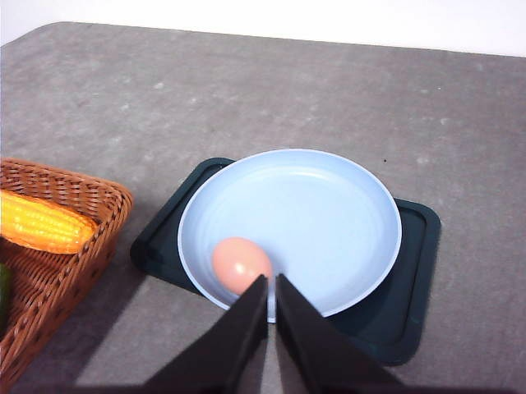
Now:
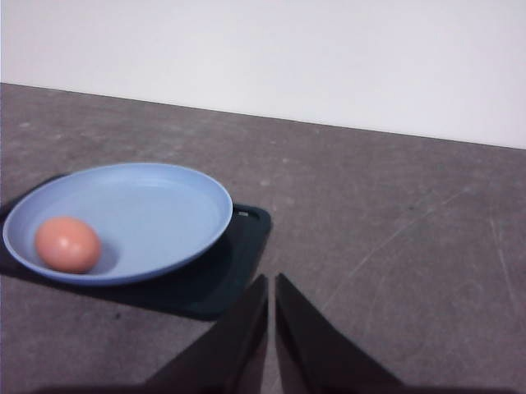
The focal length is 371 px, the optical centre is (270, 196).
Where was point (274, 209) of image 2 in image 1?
[440, 203]
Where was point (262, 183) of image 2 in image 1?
[420, 161]
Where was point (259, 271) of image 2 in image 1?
[433, 299]
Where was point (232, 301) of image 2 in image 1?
[412, 345]
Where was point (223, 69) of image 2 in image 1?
out of view
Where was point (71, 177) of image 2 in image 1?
[224, 172]
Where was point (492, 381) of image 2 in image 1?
out of view
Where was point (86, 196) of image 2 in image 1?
[239, 192]
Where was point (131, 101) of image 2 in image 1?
[253, 39]
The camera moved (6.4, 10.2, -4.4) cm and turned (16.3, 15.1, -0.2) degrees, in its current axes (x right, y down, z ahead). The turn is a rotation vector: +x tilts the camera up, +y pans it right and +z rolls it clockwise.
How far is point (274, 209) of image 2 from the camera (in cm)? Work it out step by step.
Same point in image 1: (440, 203)
Lens distortion: small
Corrected for the turn = (440, 203) rotated by (-16.3, -15.1, 0.2) degrees = (336, 308)
Disparity in y = 308 - 209 = 99 px
Pixels from centre = 308 - 196 = 112 px
Depth = (focal length * move down - pixels from centre * move ahead) / disparity = (371 * 10.2 - 112 * (-4.4)) / 99 = (3784.2 - (-492.8)) / 99 = 4277 / 99 = 43.2 cm
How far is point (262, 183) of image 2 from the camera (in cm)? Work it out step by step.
Same point in image 1: (420, 161)
Lens distortion: small
Corrected for the turn = (420, 161) rotated by (-16.3, -15.1, 0.2) degrees = (316, 267)
Disparity in y = 267 - 183 = 84 px
Pixels from centre = 267 - 196 = 71 px
Depth = (focal length * move down - pixels from centre * move ahead) / disparity = (371 * 10.2 - 71 * (-4.4)) / 84 = (3784.2 - (-312.4)) / 84 = 4096.6 / 84 = 48.8 cm
